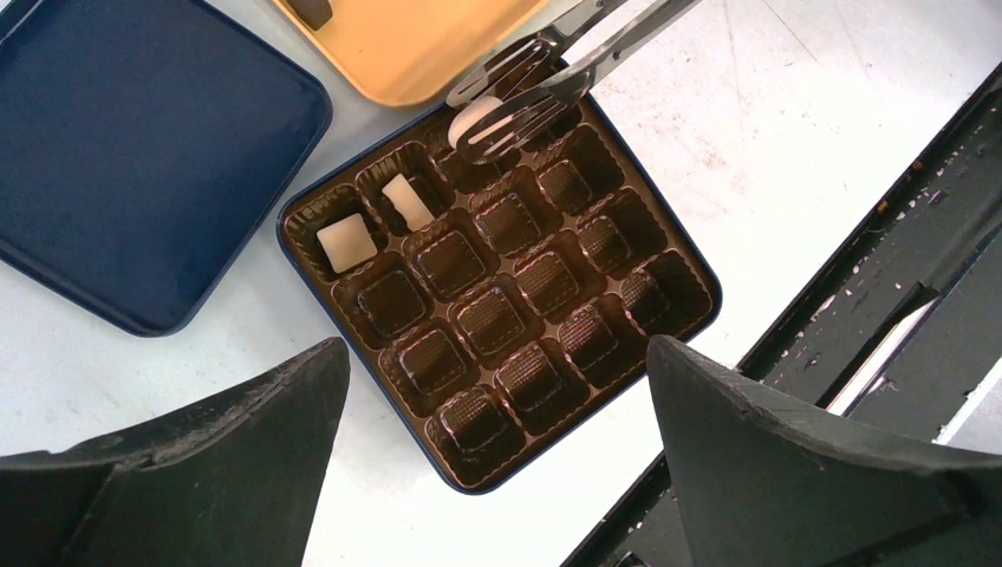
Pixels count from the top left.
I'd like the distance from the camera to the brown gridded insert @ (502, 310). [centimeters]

Around 31.8 cm.

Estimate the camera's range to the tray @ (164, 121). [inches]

That's 12.1 in.

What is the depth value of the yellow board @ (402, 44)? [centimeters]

About 32.7 cm.

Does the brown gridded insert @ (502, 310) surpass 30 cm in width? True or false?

False

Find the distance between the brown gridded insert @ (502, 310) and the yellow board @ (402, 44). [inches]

approx 7.2 in

